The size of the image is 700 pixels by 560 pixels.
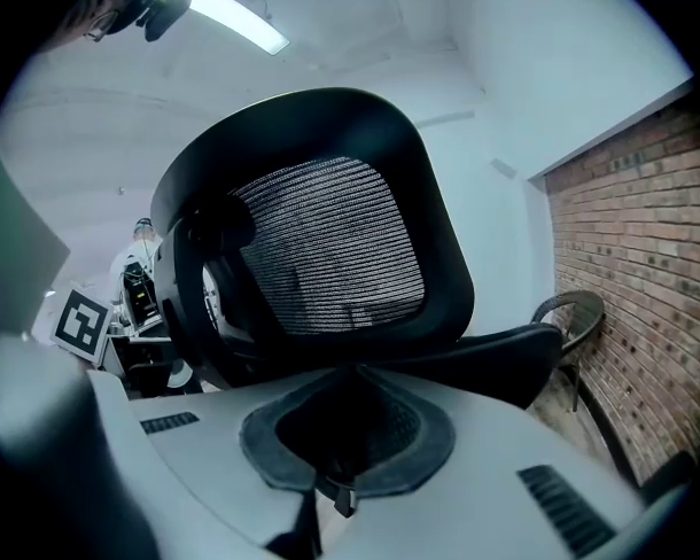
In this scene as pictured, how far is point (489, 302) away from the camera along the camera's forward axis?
1310mm

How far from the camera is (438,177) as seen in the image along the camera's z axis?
4.157ft

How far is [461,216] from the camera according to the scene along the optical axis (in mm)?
1269

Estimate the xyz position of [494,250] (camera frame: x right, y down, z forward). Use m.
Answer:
(1.229, -0.250, 1.210)

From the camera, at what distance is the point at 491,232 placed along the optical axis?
1.186 meters

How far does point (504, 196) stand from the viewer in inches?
41.88

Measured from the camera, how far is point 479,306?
135.9 cm

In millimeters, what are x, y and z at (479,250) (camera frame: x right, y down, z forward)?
(1108, -251, 1269)

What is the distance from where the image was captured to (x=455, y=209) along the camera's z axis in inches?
50.37

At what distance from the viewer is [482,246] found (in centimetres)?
124.8

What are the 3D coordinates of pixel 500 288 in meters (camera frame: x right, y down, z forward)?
(1.339, 0.078, 1.243)

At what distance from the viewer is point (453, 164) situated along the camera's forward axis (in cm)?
118.1
